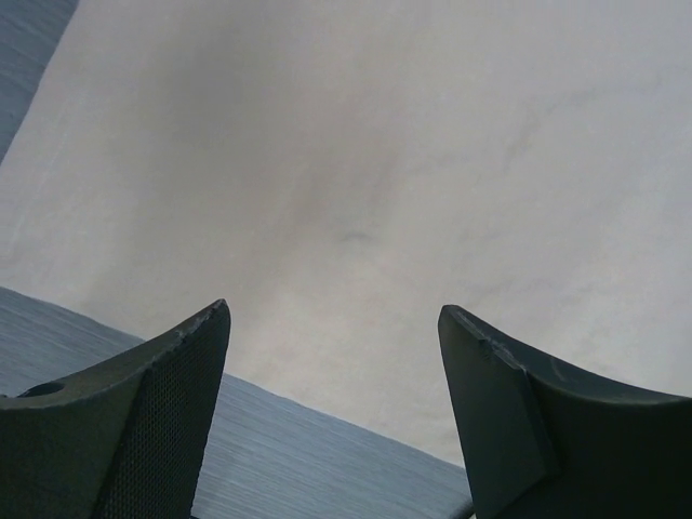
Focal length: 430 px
depth at the point at (474, 274):
0.299 metres
dist the point at (10, 282) to the point at (273, 281):
0.156 metres
the point at (10, 282) camera range:
0.252 metres
the point at (516, 500) range from camera:
0.088 metres
